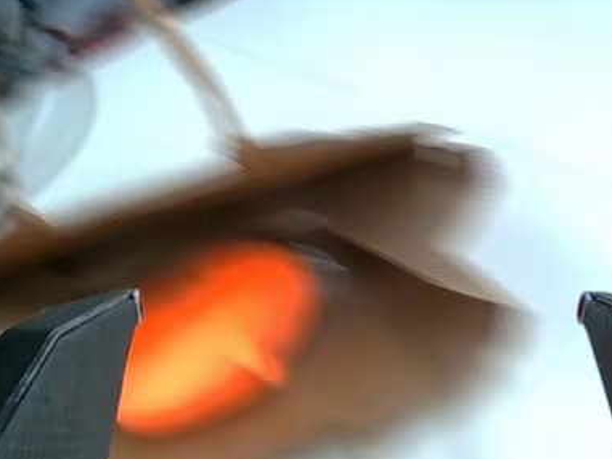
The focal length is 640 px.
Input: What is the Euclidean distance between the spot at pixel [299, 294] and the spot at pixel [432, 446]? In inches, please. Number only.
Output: 3.1
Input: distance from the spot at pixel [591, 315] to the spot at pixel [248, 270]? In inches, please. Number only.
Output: 6.8
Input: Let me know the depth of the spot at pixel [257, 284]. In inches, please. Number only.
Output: 10.0
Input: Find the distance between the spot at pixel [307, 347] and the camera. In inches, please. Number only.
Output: 10.3
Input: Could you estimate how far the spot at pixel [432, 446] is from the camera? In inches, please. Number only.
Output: 8.6
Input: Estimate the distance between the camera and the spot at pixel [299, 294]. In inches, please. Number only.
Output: 10.1
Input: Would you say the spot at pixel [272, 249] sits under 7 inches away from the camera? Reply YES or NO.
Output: NO
